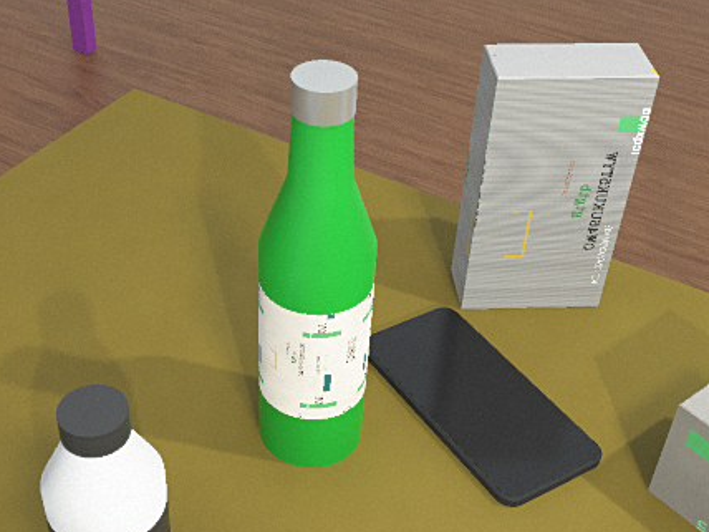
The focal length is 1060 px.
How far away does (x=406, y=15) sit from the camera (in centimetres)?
249.3

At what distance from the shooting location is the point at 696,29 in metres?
2.50

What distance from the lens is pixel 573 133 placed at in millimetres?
633

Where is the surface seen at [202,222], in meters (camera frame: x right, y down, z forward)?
(-0.111, -0.032, 0.773)

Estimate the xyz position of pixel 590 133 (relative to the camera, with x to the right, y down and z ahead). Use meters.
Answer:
(0.138, -0.077, 0.634)

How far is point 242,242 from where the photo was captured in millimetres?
757

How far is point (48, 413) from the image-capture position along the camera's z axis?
0.62 metres

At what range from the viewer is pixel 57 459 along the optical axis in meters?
0.44

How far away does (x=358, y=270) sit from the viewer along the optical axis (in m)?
0.52

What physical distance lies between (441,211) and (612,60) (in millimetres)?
207

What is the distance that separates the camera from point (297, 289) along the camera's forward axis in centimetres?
51.7

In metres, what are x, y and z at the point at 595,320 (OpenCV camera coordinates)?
(0.159, 0.036, 0.711)

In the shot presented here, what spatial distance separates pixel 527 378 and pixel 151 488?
0.28m

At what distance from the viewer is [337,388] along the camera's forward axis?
0.56m
